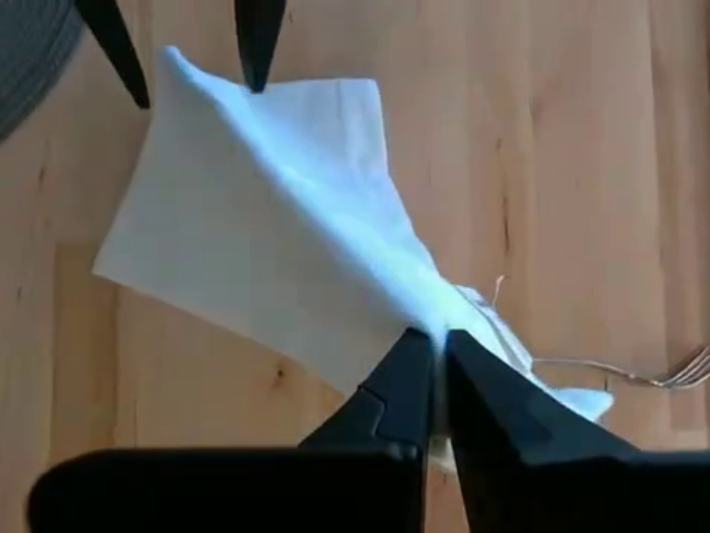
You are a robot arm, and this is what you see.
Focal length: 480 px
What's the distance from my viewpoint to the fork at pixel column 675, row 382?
0.290 m
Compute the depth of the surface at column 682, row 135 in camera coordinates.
0.306 m
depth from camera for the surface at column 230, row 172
0.252 m
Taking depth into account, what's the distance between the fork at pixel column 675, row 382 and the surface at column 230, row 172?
0.298 m
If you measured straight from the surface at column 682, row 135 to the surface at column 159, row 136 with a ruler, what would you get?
0.328 m
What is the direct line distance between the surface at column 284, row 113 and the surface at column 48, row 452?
0.210 m
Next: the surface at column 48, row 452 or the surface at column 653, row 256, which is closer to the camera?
The surface at column 48, row 452
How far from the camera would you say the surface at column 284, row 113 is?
0.271 m
